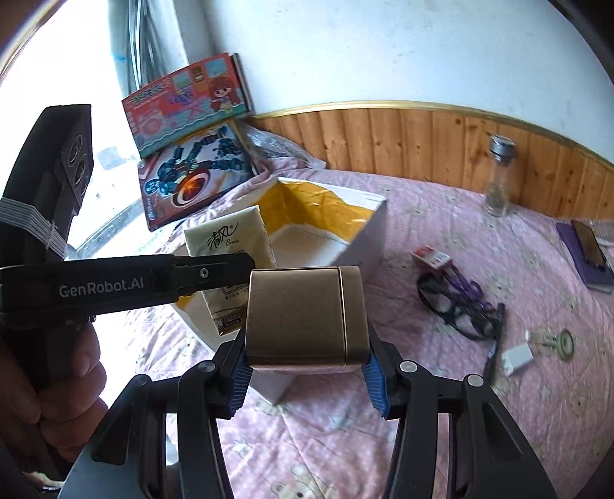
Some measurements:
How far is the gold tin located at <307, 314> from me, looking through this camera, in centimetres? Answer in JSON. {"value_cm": 9.7}
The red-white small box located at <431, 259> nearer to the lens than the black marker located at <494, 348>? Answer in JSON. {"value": false}
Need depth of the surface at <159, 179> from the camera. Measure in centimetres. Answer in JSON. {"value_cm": 71.0}
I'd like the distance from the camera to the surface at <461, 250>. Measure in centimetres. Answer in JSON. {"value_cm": 37.1}
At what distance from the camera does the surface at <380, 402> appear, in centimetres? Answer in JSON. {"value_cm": 6.8}
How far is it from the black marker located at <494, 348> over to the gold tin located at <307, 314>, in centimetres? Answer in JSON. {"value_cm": 28.4}
